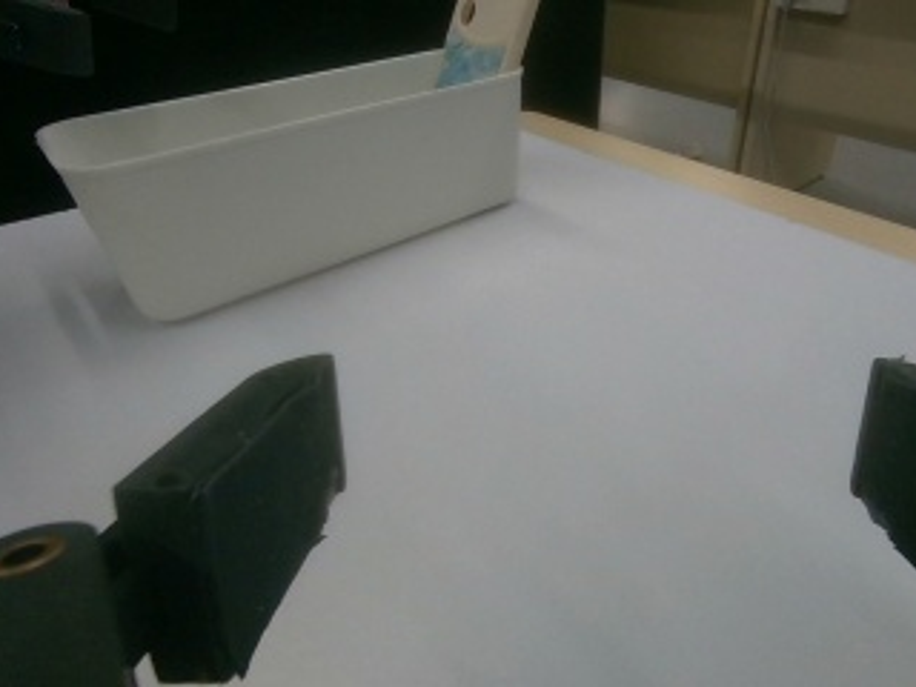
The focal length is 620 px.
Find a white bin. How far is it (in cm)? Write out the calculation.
Location: (244, 184)
Edge pixels: (89, 226), (517, 144)
Size in the image = √((517 - 89)² + (226 - 144)²) = 436 px
True size ≈ 25.7 cm
Depth = focal length · true size / size in the image = 620 · 25.7 / 436 = 36.5 cm
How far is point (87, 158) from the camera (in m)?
0.359
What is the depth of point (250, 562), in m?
0.067
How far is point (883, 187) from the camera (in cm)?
210.8
